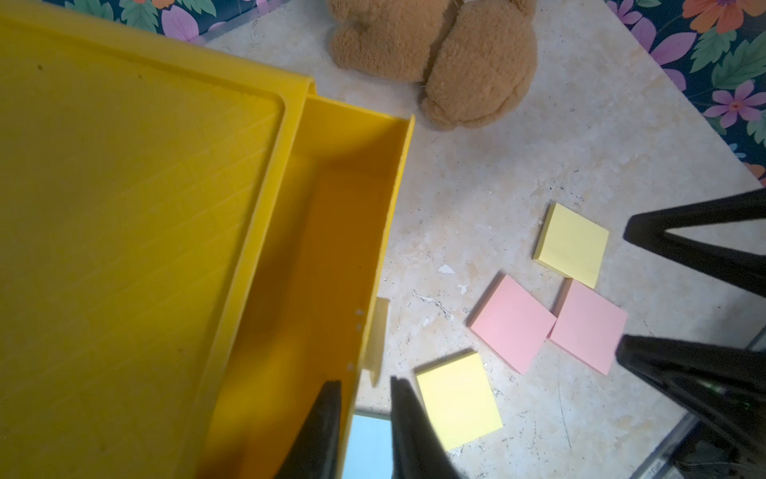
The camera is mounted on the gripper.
In the photo, does the pink sticky note at [512, 325] need to be moved right or left to come in line with the stationary gripper?
left
Of the two objects the brown teddy bear and the light blue sticky note at [371, 450], which is at the greater distance from the gripper's fingertips?
brown teddy bear
